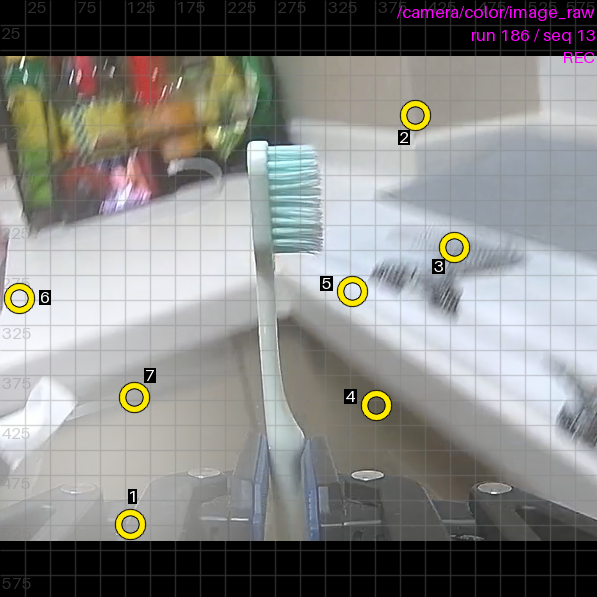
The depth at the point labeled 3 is 0.426 m.
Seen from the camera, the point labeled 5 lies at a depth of 0.391 m.
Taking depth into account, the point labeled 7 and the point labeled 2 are 0.432 m apart.
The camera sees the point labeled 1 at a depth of 0.079 m.
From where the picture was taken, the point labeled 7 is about 0.457 m away.
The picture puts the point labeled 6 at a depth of 0.525 m.
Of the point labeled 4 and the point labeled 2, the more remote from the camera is the point labeled 2.
